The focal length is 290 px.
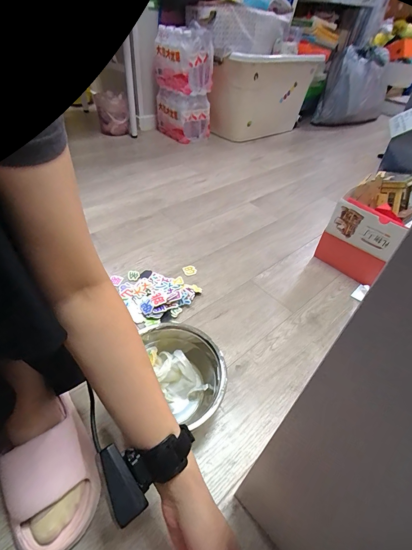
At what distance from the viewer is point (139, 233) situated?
0.903 metres

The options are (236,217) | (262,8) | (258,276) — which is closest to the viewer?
(258,276)

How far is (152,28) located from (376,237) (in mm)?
1416

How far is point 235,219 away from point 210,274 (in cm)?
31.0

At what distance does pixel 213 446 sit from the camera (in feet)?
1.569

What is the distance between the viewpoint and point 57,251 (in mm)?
259

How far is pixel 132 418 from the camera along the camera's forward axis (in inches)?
11.63

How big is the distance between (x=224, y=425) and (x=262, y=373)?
0.129 metres

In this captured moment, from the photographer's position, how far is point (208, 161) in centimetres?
134.0

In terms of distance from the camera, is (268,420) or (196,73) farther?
(196,73)

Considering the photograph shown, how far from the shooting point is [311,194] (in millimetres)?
1185

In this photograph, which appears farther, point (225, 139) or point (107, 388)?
point (225, 139)

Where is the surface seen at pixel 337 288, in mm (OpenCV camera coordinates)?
(359, 37, 776)

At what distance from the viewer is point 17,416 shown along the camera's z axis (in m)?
0.400

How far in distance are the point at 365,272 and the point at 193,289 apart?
1.530ft

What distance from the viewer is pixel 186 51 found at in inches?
49.45

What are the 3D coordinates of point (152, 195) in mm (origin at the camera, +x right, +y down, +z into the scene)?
(-210, -309, 1111)

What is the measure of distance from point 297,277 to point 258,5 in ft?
4.519

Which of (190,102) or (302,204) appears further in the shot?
(190,102)

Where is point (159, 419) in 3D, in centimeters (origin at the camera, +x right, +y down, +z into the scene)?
(-4.9, 15.3, 30.4)

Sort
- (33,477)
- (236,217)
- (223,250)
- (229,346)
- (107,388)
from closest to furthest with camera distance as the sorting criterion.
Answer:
1. (107,388)
2. (33,477)
3. (229,346)
4. (223,250)
5. (236,217)

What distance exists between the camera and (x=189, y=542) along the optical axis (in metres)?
0.286

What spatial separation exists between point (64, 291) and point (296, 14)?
193.3cm
